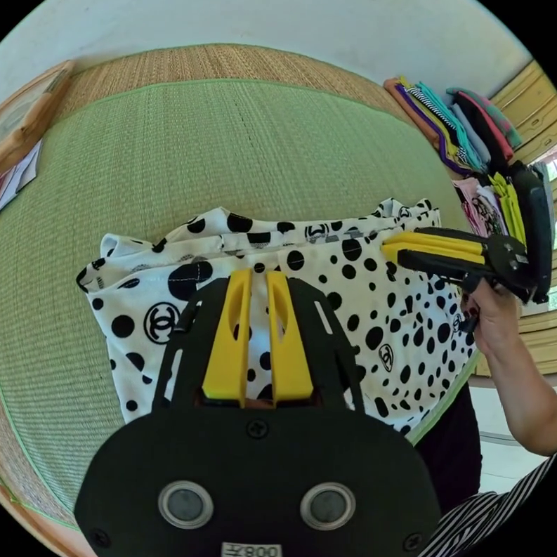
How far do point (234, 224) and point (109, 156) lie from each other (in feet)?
1.05

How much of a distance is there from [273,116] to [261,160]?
0.583 feet

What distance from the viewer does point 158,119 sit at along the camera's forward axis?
0.30 m

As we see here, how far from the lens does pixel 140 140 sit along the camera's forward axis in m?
0.29

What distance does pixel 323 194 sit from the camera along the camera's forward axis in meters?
0.40

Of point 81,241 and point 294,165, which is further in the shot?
point 294,165

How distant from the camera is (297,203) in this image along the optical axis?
37.1 cm

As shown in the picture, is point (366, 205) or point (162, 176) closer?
point (162, 176)

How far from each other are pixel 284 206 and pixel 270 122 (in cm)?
25.0

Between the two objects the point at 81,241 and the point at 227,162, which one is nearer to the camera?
the point at 81,241

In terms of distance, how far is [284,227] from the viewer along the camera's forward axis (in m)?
0.33

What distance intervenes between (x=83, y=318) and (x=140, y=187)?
24.8 cm

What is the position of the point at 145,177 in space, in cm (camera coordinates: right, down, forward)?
(-24.1, -18.9, 28.2)

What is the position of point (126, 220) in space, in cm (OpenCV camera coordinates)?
(-25.3, -10.0, 26.0)

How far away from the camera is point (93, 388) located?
0.629ft

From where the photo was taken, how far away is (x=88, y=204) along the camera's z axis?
0.771ft

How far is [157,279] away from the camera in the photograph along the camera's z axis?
0.24 m

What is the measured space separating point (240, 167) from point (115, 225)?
25.6 centimetres

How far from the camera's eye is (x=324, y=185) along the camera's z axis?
15.93 inches

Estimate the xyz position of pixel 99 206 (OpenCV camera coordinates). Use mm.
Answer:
(-315, -132, 244)

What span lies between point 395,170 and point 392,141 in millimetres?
188
